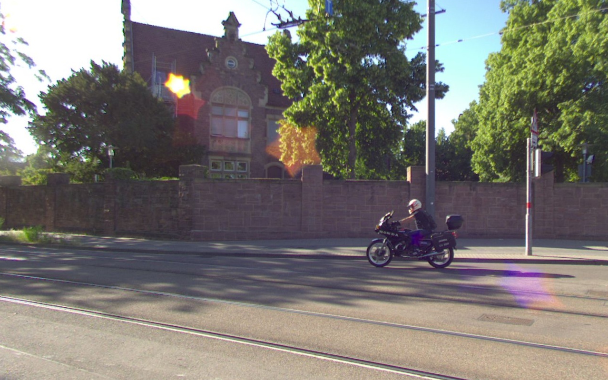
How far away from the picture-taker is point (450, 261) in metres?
10.8

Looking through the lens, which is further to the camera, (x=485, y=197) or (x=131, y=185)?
(x=131, y=185)

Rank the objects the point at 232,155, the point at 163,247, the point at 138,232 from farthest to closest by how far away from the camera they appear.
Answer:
the point at 232,155 → the point at 138,232 → the point at 163,247

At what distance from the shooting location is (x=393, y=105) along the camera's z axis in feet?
83.5

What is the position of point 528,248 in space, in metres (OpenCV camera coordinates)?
(7.24, 1.82, 14.65)

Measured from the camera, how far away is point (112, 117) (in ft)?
93.5

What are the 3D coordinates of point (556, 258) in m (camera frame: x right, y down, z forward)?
(6.79, 1.81, 12.19)

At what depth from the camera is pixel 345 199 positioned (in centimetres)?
1772

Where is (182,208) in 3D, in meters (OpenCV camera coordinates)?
(-4.45, 0.66, 18.17)

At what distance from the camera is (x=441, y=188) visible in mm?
17591

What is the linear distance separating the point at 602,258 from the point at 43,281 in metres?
13.2

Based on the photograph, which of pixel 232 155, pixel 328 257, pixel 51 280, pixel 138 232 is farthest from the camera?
pixel 232 155

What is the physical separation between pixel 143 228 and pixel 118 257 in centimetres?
464

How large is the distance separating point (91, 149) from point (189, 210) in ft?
43.3

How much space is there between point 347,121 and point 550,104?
1932cm

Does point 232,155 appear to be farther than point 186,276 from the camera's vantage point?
Yes

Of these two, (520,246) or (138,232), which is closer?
(520,246)

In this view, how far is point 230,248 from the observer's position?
51.3 ft

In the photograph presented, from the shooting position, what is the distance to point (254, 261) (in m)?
13.4

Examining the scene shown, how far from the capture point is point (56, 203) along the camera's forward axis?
23.8 m

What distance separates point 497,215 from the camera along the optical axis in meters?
17.4

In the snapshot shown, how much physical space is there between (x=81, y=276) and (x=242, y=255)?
4.76 metres

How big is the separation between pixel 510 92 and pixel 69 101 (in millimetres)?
28024
